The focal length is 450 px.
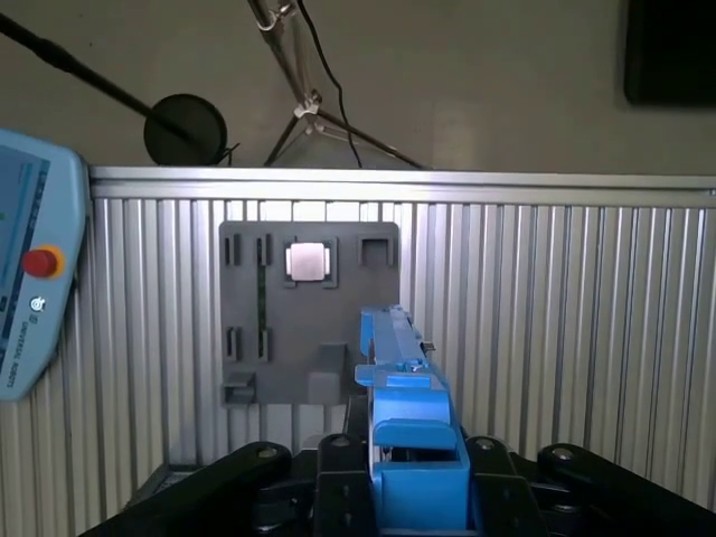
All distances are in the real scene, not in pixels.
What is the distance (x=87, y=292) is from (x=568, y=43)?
55.28 inches

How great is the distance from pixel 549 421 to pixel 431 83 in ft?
3.448

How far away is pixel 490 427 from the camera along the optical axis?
1.741 ft

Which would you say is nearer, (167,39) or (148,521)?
(148,521)

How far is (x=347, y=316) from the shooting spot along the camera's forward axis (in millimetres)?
511

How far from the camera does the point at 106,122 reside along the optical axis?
50.13 inches

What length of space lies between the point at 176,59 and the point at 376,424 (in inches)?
55.90

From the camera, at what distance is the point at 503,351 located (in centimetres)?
52.6

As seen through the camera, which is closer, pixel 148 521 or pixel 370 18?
pixel 148 521

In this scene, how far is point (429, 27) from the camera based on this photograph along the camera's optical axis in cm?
127.8

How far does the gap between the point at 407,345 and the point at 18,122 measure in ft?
5.124

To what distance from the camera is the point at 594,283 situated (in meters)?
0.523

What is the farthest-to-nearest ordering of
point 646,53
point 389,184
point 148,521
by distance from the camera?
point 646,53, point 389,184, point 148,521

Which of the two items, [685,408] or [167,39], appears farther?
[167,39]

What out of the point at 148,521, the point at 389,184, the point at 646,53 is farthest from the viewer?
the point at 646,53

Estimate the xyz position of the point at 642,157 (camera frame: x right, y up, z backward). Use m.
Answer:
(0.847, 0.350, -1.303)

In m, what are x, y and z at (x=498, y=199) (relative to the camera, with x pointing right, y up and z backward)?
(0.164, 0.088, -0.516)

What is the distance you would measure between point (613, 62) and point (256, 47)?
3.425ft

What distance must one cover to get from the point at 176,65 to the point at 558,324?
4.089ft

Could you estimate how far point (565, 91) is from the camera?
1.293 metres

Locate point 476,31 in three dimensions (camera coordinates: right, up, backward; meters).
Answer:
(0.346, 0.710, -1.283)

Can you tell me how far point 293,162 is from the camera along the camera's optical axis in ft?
4.121

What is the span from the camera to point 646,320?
526 mm
